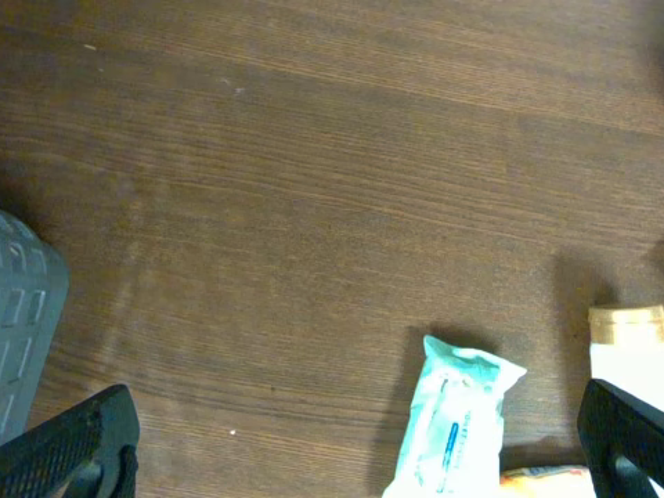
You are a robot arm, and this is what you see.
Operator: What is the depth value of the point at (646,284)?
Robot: 33.9 cm
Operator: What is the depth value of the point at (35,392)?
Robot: 33.9 cm
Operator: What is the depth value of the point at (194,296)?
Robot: 34.9 cm
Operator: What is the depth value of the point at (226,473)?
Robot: 33.2 cm
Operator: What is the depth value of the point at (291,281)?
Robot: 34.8 cm
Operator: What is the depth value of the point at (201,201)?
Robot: 35.8 cm
